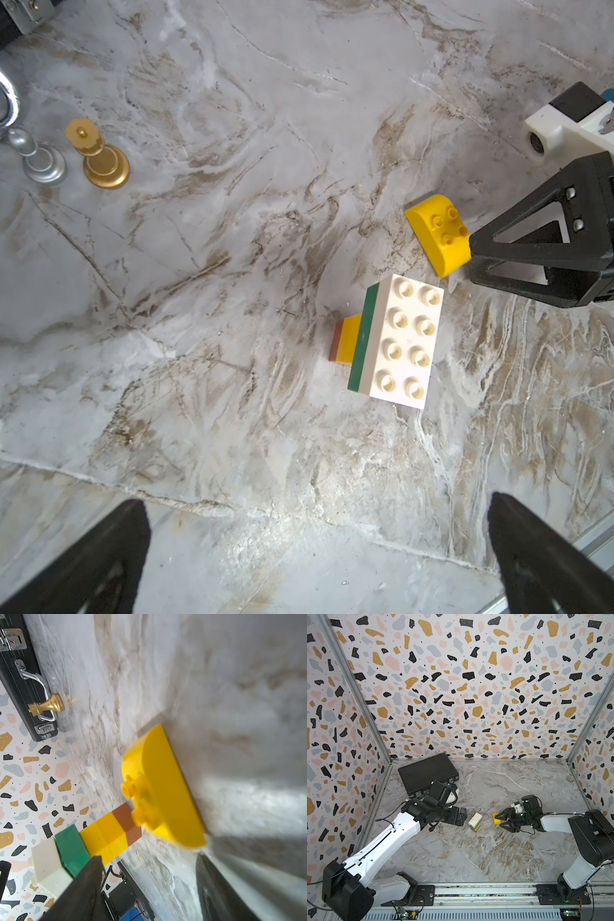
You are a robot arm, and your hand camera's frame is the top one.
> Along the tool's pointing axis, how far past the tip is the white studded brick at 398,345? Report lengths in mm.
95 millimetres ahead.
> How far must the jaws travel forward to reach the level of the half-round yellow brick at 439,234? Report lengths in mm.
223 millimetres.
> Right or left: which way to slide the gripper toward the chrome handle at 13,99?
Left!
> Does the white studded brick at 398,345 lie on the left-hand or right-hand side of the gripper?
Pretty sure it's right.
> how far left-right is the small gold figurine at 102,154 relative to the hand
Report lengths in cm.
14.0 centimetres left to line up with the small gold figurine at 102,154.
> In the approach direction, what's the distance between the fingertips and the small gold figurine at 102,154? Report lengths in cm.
Approx. 18.3 centimetres.
